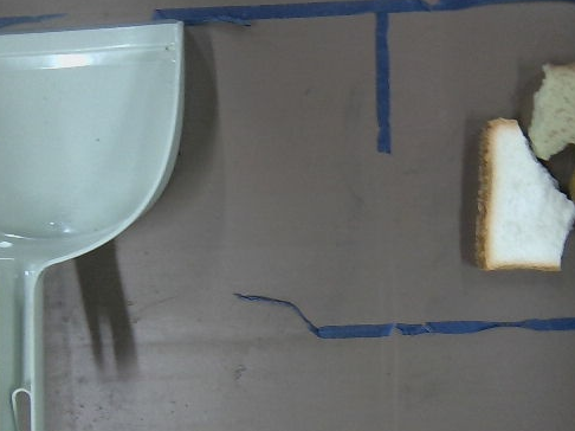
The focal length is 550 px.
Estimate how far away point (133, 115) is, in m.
0.41
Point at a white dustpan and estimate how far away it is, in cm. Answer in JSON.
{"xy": [45, 133], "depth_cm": 41.3}
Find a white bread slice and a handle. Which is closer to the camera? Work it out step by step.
White bread slice: at (527, 218), depth ≈ 40.1 cm
Handle: at (17, 420), depth ≈ 35.9 cm
Comparison: 35.9 < 40.1
Closer to the camera: handle
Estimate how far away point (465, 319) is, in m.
0.43
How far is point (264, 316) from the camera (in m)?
0.43
